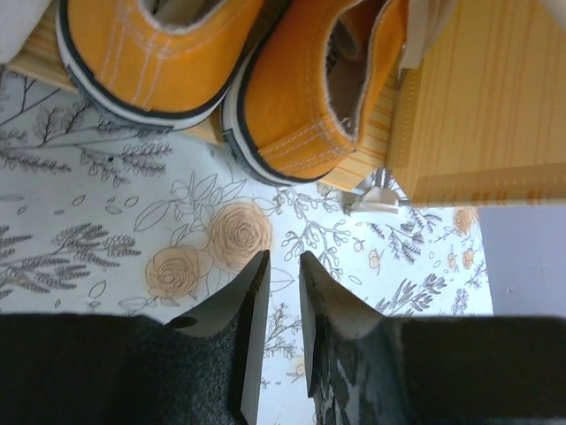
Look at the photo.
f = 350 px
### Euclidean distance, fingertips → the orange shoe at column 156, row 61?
0.090 meters.

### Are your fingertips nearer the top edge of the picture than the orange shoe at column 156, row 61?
No.

